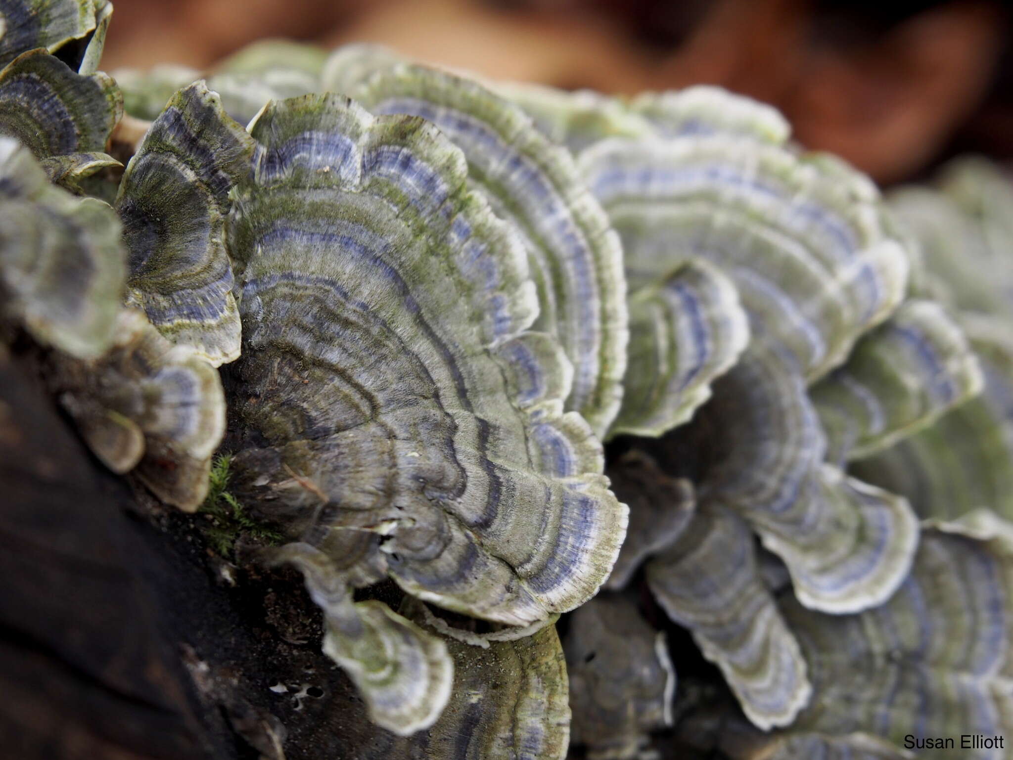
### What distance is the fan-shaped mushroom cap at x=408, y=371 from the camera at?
Approx. 9.8 cm.

